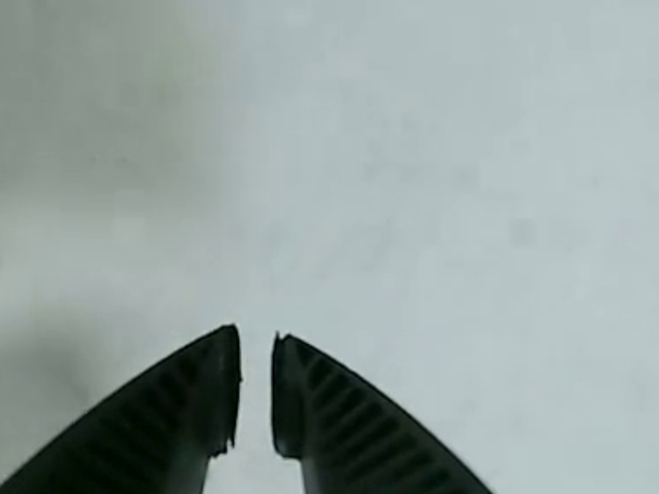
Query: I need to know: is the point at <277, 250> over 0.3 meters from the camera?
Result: Nope
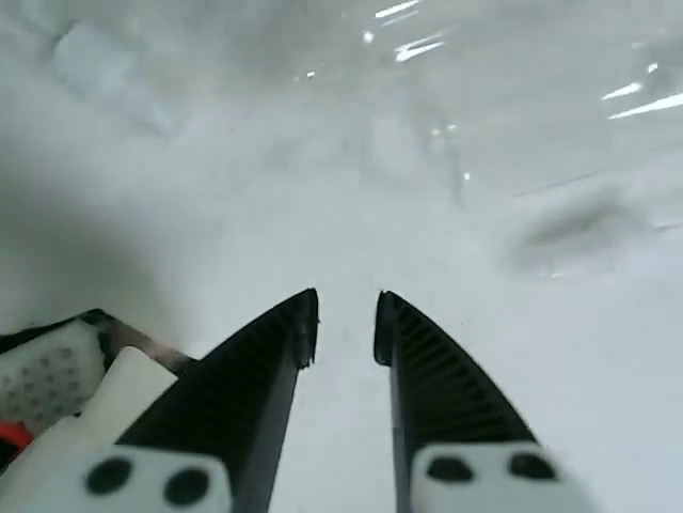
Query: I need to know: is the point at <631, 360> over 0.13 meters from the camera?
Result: Yep
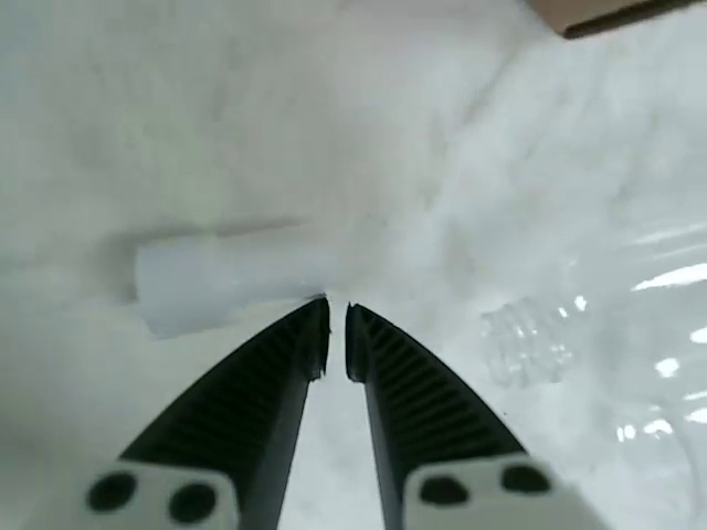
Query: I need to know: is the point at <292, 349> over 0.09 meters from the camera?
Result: Yep
